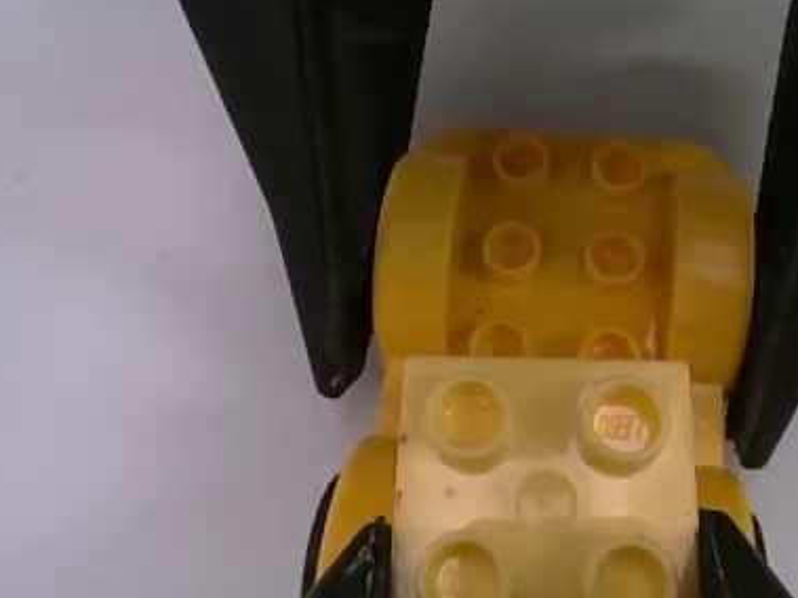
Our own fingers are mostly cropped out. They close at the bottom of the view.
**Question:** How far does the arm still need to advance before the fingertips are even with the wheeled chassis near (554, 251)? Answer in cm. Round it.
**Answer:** About 4 centimeters, forward only.

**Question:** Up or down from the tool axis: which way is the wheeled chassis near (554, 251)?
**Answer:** To aim directly at the wheeled chassis near (554, 251), the end effector must shift, in its own frame, up.

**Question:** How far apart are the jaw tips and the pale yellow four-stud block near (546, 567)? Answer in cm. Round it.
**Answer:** The fingertips are 1 centimeter from the pale yellow four-stud block near (546, 567).

